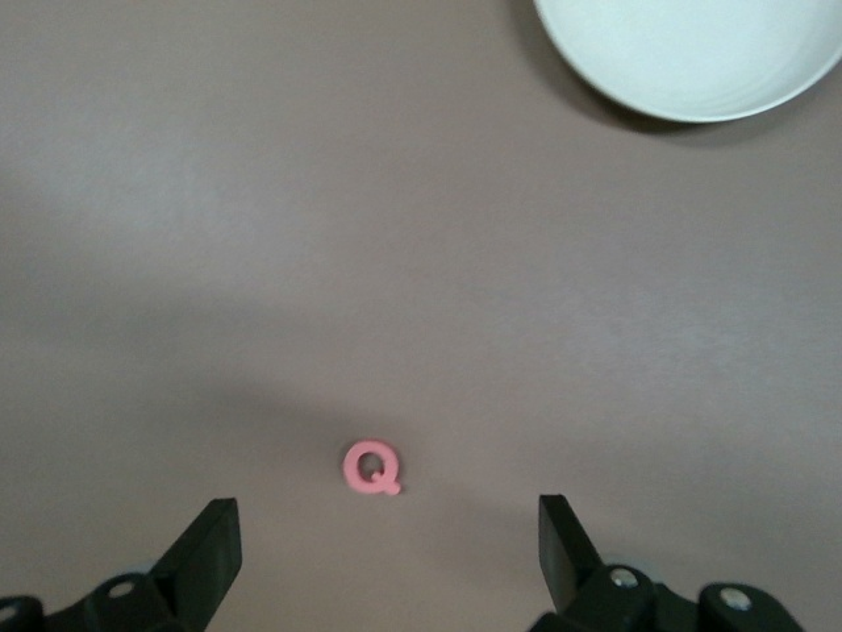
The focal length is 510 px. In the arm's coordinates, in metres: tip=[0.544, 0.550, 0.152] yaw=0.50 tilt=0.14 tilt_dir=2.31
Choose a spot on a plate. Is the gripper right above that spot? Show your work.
Plate: at (676, 59)
Spot straight below the gripper: (412, 419)
Gap right in the picture ≈ 0.166 m
Gap up in the picture ≈ 0.221 m
Picture right, in the arm's axes = (cos(yaw), sin(yaw)) = (cos(0.50), sin(0.50)) = (0.878, 0.479)
Picture up, in the arm's axes = (-sin(yaw), cos(yaw)) = (-0.479, 0.878)
Move = gap right · picture right + gap up · picture up = 0.166 · (0.878, 0.479) + 0.221 · (-0.479, 0.878) = (0.040, 0.274) m
Goal = tip + move = (0.544, 0.550) + (0.040, 0.274) = (0.584, 0.824) m
Length of the move = √(0.040² + 0.274²) = 0.277 m
Lined up (within 0.02 m)? 0.277 ≥ 0.02, so no
